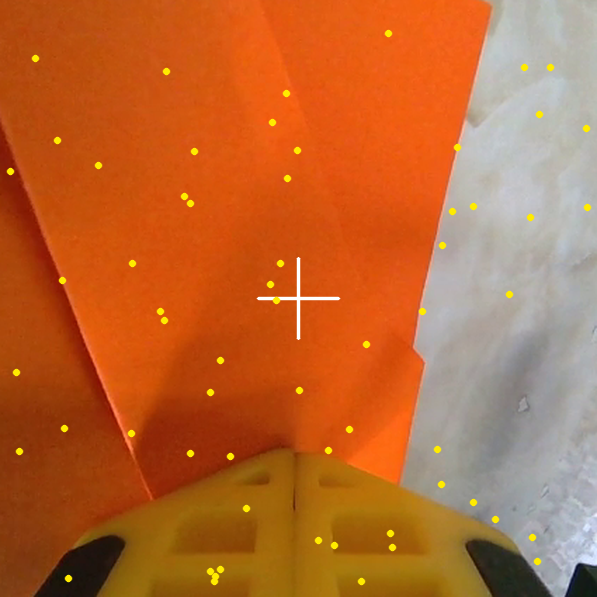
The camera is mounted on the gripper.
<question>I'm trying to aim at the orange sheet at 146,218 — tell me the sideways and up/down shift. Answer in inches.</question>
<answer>left: 0.6 inches; up: 2.0 inches</answer>
